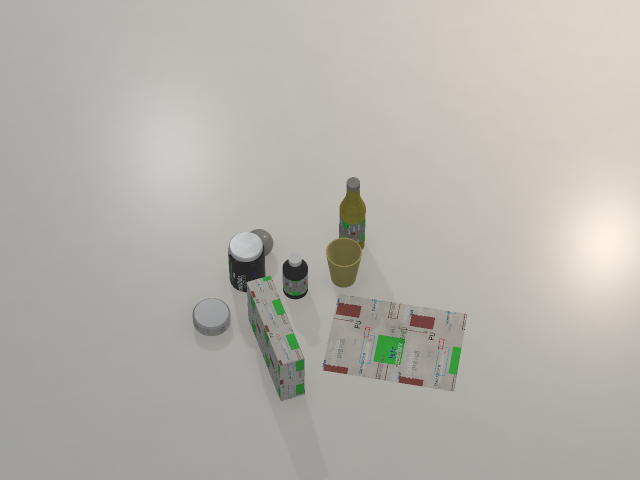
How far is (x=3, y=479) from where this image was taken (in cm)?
410.3

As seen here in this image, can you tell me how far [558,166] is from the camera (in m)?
4.611

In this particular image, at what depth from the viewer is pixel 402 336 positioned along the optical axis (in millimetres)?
4321

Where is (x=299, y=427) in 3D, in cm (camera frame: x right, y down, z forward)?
(-4.5, 40.8, 418.1)

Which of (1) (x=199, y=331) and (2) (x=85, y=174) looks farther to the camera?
(2) (x=85, y=174)

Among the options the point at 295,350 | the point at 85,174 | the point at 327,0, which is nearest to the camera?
the point at 295,350

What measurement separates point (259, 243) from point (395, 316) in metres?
0.352

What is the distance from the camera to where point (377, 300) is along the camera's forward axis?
4.379 meters

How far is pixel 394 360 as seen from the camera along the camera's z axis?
14.053 ft

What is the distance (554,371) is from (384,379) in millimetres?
379

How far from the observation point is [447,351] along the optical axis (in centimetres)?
429.8

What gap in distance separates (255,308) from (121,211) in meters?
0.507

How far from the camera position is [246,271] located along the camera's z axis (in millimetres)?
4318

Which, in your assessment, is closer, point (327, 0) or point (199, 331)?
point (199, 331)

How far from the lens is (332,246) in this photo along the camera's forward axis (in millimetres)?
4363

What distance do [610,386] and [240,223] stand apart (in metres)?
0.942

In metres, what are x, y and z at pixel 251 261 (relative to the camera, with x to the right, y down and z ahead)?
(-0.153, 0.048, 4.298)
